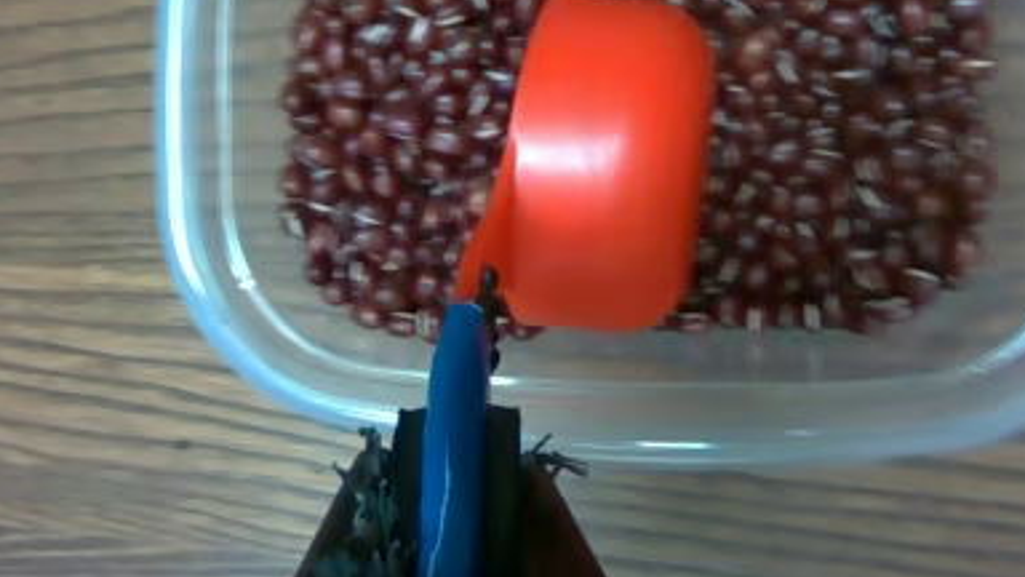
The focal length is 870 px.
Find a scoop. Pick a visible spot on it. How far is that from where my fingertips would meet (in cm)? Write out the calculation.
Where the fingertips would meet: pixel (477, 501), depth ≈ 9.5 cm
Scoop: pixel (583, 239), depth ≈ 13.5 cm
Forward = object depth - fingertip depth = 13.5 - 9.5 = 4.0 cm
Right of the fingertips ≈ 1.6 cm
Down from the fingertips ≈ -2.6 cm
Distance = √(forward² + right² + down²) = √(4.0² + 1.6² + (-2.6)²) = 5.0 cm
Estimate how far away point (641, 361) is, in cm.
18.1
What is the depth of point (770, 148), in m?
0.166
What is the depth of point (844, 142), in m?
0.163
